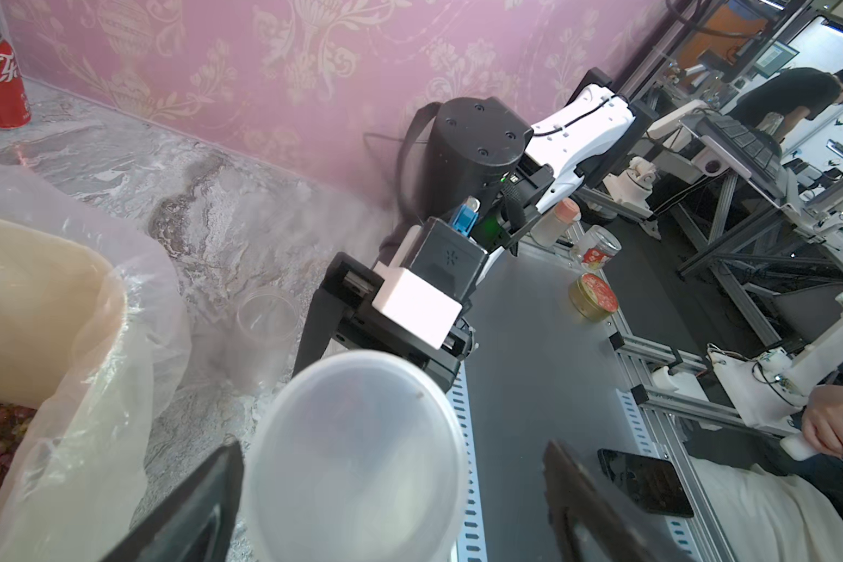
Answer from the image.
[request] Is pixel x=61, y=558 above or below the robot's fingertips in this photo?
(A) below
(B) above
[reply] (A) below
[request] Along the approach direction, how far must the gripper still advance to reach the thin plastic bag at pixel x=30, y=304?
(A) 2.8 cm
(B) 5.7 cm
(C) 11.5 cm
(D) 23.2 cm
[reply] (C) 11.5 cm
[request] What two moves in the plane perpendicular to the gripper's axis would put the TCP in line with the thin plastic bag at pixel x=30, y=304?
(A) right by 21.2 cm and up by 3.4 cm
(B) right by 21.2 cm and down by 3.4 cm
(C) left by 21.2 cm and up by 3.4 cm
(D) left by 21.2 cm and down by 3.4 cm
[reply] (D) left by 21.2 cm and down by 3.4 cm
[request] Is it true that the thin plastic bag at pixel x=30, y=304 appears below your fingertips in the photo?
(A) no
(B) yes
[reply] (A) no
